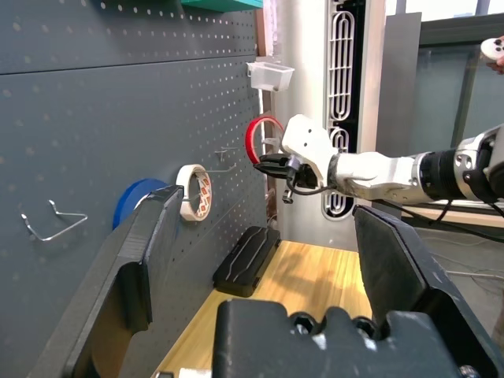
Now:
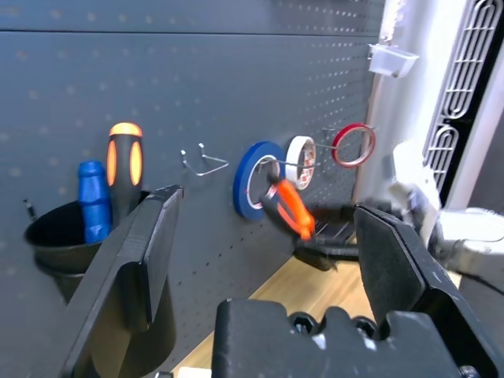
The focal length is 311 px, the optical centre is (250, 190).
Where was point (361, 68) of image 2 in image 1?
[244, 86]
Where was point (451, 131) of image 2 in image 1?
[342, 132]
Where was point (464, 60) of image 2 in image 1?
[336, 67]
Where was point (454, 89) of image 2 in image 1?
[335, 94]
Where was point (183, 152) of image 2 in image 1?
[23, 216]
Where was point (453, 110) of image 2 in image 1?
[338, 113]
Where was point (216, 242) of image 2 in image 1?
hidden
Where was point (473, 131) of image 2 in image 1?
[360, 128]
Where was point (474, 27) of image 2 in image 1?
[337, 39]
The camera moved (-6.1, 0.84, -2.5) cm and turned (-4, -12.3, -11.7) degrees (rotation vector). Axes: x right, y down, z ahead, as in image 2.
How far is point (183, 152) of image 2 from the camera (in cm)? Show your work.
Match in image 1: (23, 216)
Lens distortion: small
Corrected for the turn = (23, 216) rotated by (4, 12.3, 11.7) degrees = (114, 158)
Shift in x = 114 - 183 = -69 px
Pixels from centre = 114 - 250 = -136 px
Depth = (focal length * move right - pixels from centre * move ahead) / shift = (311 * (-6.1) - (-136) * (-2.5)) / (-69) = (-1897.1 - 340) / (-69) = -2237.1 / (-69) = 32.4 cm
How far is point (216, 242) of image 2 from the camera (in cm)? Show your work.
Match in image 1: hidden, so can't triangulate
Depth ~ 40.7 cm
